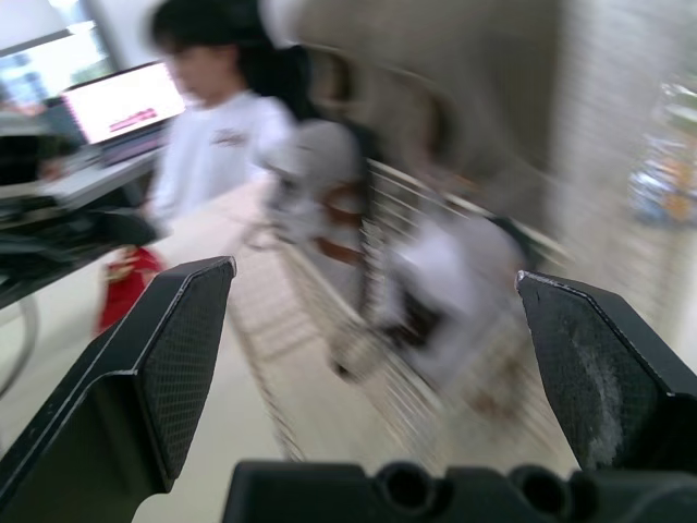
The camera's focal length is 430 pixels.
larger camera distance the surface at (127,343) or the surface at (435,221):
surface at (435,221)
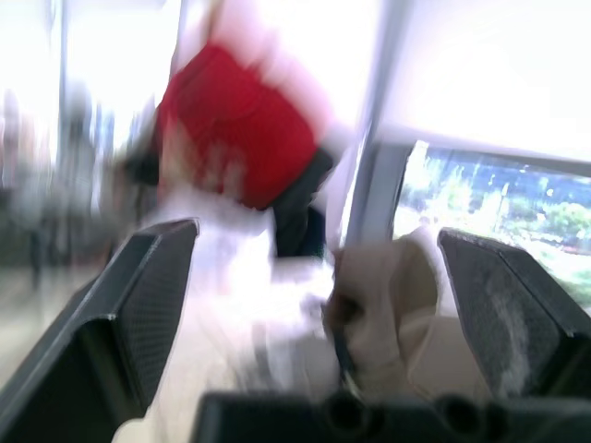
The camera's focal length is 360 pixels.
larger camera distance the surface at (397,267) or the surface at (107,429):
surface at (397,267)
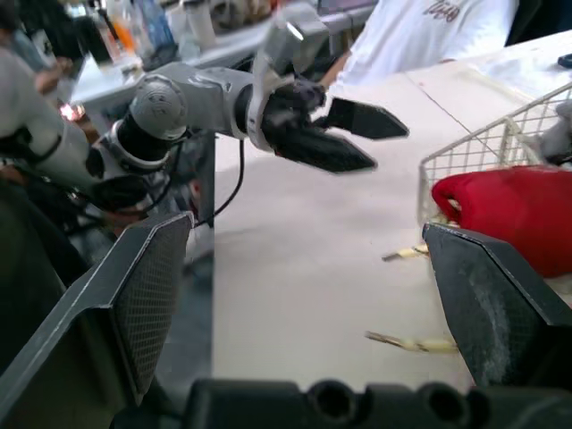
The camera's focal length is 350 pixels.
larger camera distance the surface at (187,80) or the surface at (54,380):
surface at (187,80)
